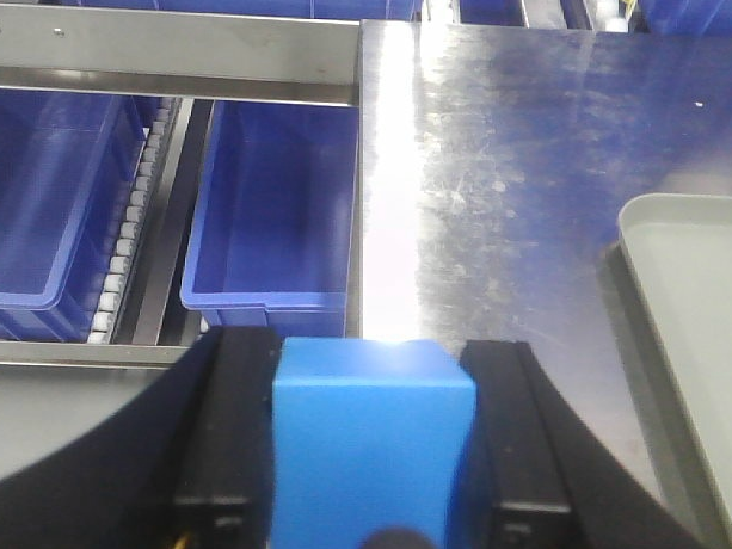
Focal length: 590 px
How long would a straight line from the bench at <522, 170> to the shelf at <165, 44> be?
approximately 35.3 cm
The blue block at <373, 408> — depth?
approximately 9.2 cm
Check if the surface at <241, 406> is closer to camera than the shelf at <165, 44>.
yes
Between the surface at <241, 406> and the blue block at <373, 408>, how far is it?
approximately 2.1 cm
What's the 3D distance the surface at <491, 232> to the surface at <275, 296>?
approximately 49.4 cm
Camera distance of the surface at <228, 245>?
approximately 101.7 cm
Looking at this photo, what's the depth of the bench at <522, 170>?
approximately 38.8 cm
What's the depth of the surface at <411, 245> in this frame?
approximately 34.0 cm
